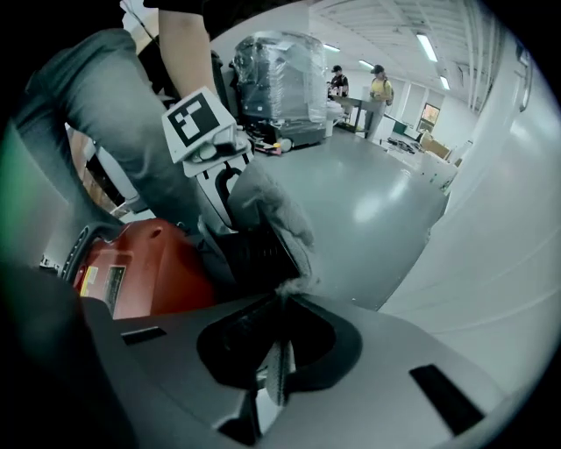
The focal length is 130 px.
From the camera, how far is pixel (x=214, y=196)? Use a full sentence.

Pixel (x=214, y=196) is at a depth of 169 millimeters.

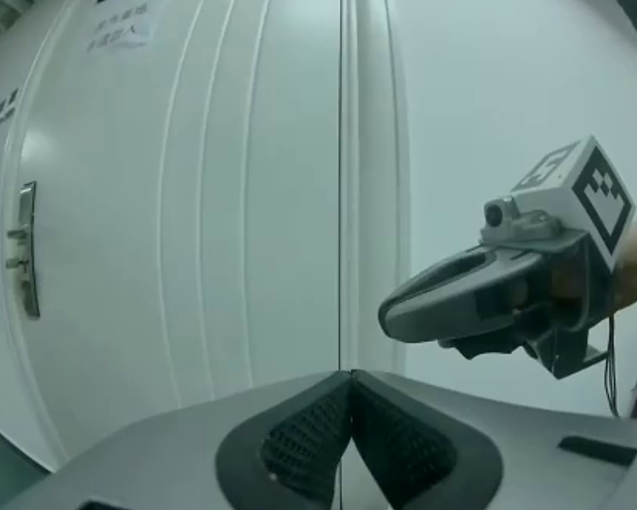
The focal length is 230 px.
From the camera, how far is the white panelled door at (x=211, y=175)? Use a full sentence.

The white panelled door at (x=211, y=175) is at a depth of 393 millimeters.

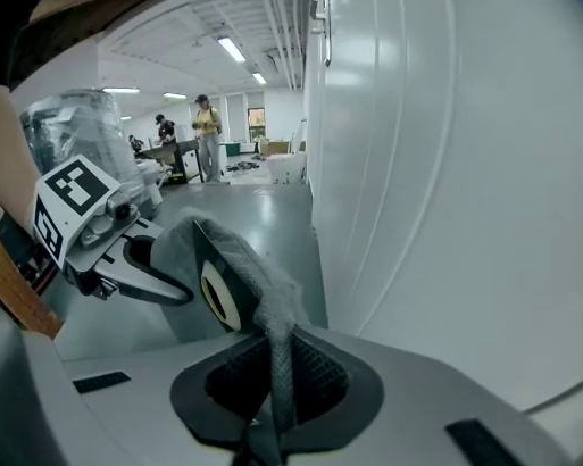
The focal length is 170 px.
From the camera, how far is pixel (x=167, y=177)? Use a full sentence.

Pixel (x=167, y=177) is at a depth of 2104 millimeters.

